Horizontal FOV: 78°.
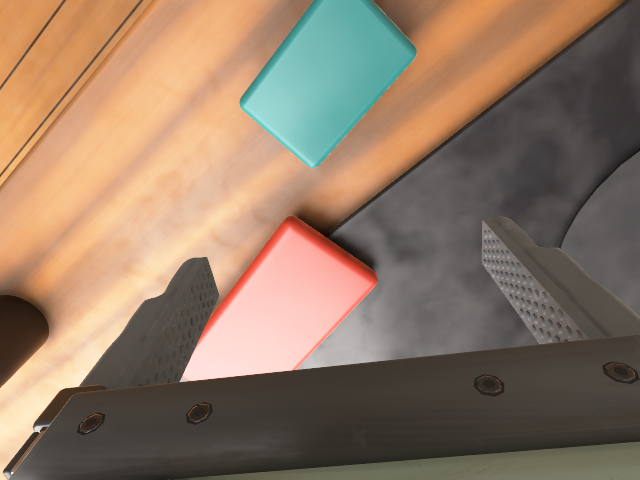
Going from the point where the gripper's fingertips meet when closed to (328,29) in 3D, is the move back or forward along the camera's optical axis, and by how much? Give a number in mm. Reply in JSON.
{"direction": "forward", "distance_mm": 78}

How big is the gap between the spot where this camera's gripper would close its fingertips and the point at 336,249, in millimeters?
172

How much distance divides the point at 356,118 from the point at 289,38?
6.4 cm

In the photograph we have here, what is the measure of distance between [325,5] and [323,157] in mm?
92

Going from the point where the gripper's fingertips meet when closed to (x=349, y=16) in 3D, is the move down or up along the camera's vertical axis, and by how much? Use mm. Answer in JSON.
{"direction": "up", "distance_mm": 143}

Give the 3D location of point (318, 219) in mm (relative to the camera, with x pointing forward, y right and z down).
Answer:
(352, -1, -18)

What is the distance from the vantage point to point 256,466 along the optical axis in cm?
6.0

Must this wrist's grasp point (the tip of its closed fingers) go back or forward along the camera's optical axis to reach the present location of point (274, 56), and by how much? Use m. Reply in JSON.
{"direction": "forward", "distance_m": 0.087}

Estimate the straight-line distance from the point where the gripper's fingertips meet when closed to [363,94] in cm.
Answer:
14.0

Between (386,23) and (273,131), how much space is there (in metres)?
0.097

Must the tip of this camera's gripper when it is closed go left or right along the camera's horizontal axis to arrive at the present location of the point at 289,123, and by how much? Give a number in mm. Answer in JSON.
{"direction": "left", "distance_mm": 30}

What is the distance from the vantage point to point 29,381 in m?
0.446

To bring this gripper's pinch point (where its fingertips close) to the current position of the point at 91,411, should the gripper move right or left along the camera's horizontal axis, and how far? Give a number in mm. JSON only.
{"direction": "left", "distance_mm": 53}

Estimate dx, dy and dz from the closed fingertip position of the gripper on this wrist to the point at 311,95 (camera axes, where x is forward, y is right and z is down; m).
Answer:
(0.095, -0.015, -0.102)

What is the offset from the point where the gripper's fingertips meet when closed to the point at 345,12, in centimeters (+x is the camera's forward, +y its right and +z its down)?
(7.4, 0.6, -14.5)

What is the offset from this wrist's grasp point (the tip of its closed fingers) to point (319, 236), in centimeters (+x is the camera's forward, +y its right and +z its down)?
(16.9, -1.0, -1.1)

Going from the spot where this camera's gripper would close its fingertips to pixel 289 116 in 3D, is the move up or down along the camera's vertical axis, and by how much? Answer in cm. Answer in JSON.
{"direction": "up", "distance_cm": 9.1}

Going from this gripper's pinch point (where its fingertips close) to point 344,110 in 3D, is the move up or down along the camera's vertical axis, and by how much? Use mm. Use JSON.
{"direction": "up", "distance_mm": 94}

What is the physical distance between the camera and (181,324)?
132 millimetres

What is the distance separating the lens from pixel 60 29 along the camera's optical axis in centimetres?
111.2
